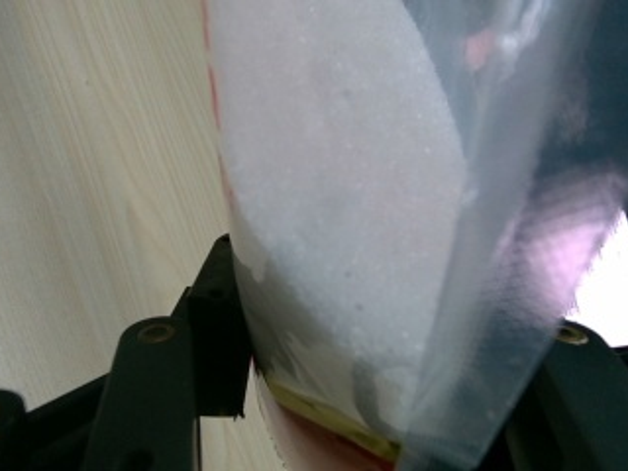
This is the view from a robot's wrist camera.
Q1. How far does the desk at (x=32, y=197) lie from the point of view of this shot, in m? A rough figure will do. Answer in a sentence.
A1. From the lens, the desk at (x=32, y=197) is about 0.21 meters away.

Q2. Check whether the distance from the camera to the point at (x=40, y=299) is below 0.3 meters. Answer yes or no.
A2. Yes

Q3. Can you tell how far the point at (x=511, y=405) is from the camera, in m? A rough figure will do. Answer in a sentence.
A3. Looking through the camera, the point at (x=511, y=405) is about 0.07 meters away.

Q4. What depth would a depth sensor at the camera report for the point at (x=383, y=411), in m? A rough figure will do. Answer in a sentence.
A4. In camera coordinates, the point at (x=383, y=411) has a depth of 0.07 meters.

